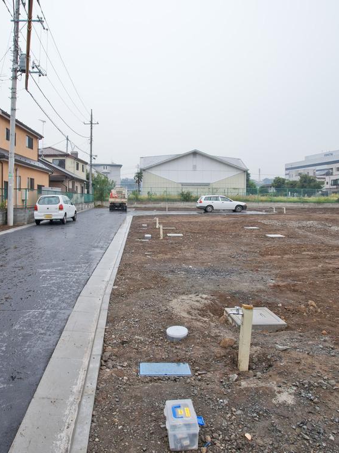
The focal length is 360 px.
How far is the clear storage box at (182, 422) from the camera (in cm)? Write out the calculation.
Opposite edges: (179, 399), (185, 451)
True span: about 36.8 cm
Span in pixels = sqrt((185 - 179)^2 + (451 - 399)^2) = 52 px
Distance from the camera = focal length * true span / span in pixels = 360 * 36.8 / 52 = 254.8 cm
